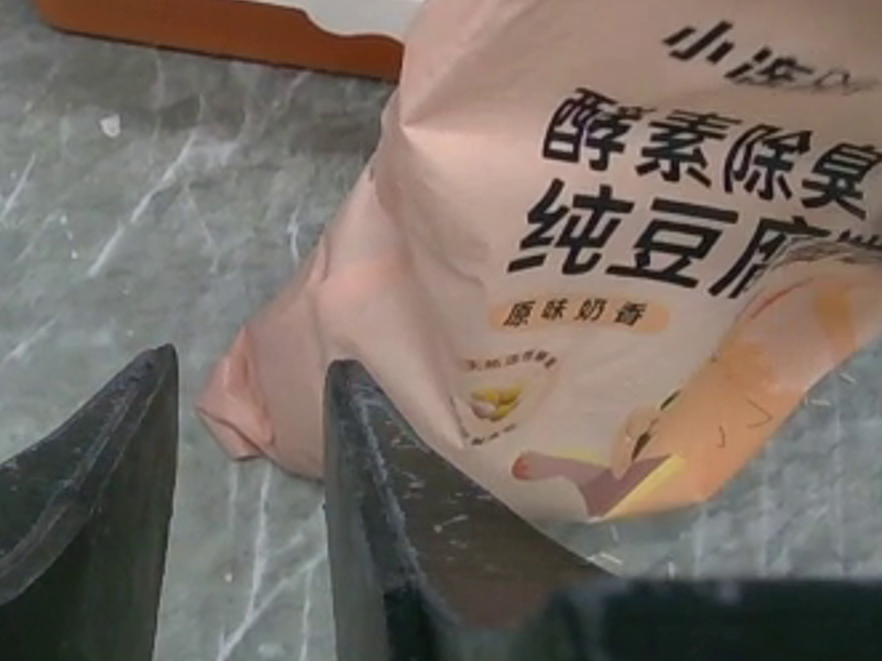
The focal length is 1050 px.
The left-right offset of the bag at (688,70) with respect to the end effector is 83 mm to the right.
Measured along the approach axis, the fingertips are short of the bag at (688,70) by 78 mm.
